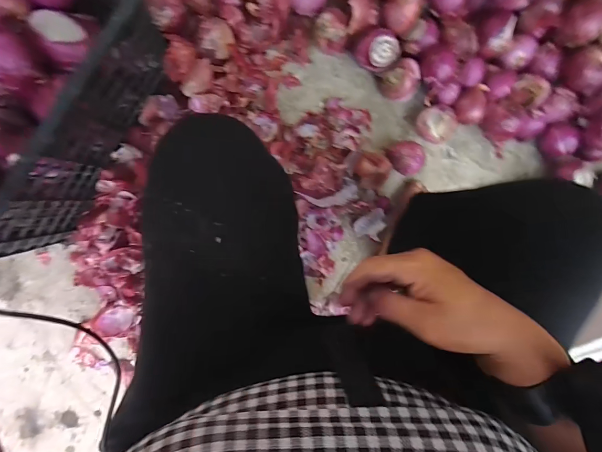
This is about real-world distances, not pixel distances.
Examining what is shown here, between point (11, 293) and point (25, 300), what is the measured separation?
36 mm

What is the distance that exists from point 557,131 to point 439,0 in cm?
40.9

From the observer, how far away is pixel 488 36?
690mm

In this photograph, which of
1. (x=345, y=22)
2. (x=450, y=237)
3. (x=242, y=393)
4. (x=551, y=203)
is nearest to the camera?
(x=242, y=393)

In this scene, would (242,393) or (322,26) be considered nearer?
(242,393)

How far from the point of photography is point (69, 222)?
63.9 centimetres

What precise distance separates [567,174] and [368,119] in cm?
48.7

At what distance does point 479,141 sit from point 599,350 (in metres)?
0.50

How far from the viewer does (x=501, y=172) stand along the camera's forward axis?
2.641 ft

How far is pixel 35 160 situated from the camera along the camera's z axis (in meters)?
0.45

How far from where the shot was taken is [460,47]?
0.66m

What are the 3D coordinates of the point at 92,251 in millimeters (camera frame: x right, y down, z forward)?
(-454, 55, 682)

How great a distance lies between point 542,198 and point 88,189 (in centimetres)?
76.1

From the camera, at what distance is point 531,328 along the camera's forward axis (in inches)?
9.33

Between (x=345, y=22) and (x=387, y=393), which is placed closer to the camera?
(x=387, y=393)

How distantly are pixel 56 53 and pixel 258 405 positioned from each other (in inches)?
23.52

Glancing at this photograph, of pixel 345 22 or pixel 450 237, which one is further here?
pixel 345 22

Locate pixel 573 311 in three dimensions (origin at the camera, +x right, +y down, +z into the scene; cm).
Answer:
(30.6, 9.5, 35.1)

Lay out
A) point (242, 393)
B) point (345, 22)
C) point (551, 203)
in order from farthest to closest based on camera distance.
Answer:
point (345, 22), point (551, 203), point (242, 393)

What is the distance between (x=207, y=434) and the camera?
0.659ft

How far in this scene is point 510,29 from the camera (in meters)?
0.66

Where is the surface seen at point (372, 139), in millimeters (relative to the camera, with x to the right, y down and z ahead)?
(174, -209, 758)

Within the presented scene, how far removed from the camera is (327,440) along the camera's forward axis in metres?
0.20
